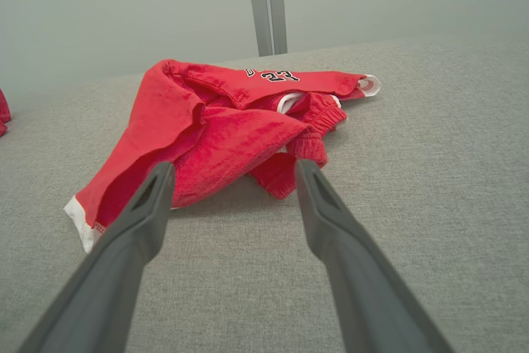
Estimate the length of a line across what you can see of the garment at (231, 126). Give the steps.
True size: about 28.1 cm
Edge pixels: (106, 160), (379, 88)
Size in pixels = sqrt((379 - 106)^2 + (160 - 88)^2) = 282 px
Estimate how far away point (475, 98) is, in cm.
29.2
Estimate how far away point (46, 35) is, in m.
0.840
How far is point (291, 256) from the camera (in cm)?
20.6
